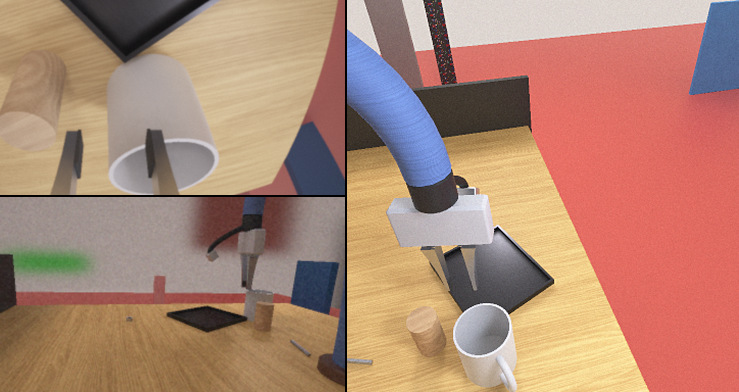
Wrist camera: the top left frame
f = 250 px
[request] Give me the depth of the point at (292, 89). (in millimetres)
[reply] roughly 284 mm
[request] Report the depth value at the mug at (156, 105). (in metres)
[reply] roughly 0.166 m
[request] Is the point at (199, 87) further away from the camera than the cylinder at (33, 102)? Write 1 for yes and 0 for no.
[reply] 1
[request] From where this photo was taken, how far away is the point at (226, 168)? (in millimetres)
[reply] roughly 383 mm
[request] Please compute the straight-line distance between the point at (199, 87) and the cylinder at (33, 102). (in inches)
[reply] roughly 6.1 in
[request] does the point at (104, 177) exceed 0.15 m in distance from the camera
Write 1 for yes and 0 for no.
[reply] 1
